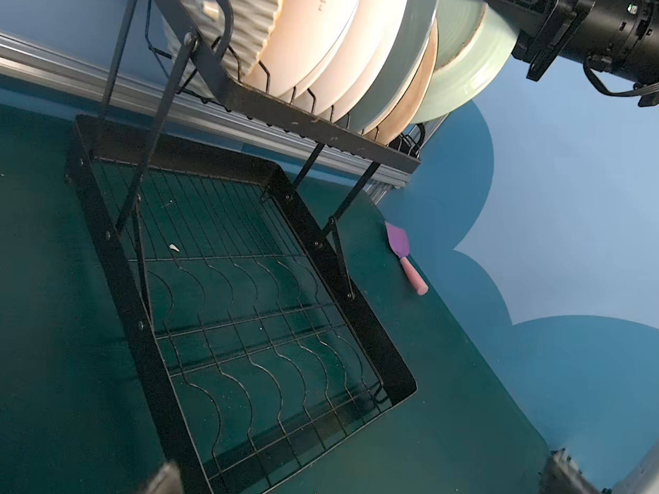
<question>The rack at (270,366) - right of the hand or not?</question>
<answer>No</answer>
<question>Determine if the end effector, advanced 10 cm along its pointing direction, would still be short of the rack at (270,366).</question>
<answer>Yes</answer>
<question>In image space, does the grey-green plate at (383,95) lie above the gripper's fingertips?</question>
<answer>Yes</answer>
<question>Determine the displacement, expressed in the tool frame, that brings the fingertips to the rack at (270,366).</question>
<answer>Left 9.9 cm, then down 18.9 cm, then forward 26.1 cm</answer>
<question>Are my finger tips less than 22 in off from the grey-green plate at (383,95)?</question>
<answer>Yes</answer>
